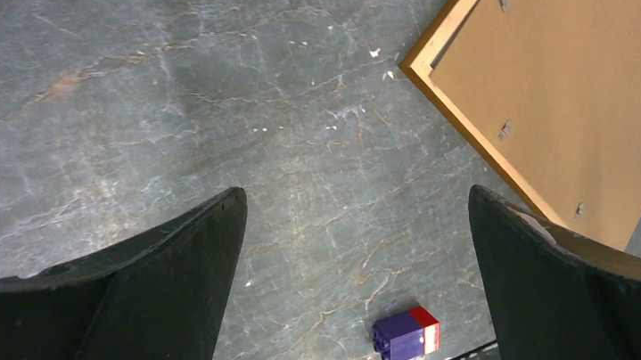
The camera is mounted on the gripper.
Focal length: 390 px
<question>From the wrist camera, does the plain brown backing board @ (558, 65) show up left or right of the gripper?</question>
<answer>From what I can see, right.</answer>
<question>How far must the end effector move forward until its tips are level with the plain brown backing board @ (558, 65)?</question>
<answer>Looks like 10.2 in.</answer>
